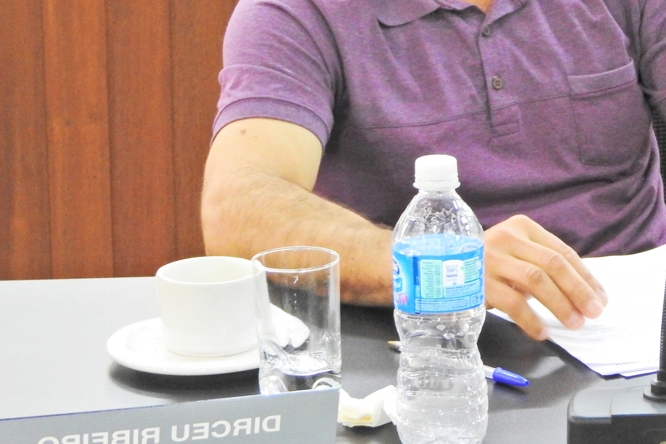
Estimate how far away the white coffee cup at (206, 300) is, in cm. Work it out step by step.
Edge pixels: (158, 306), (255, 306)
Real size: about 7.6 cm
Apparent size = 255 - 158 = 97 px
Focal length: about 2860 px
Depth = focal length * real size / apparent size = 2860 * 7.6 / 97 = 224.1 cm
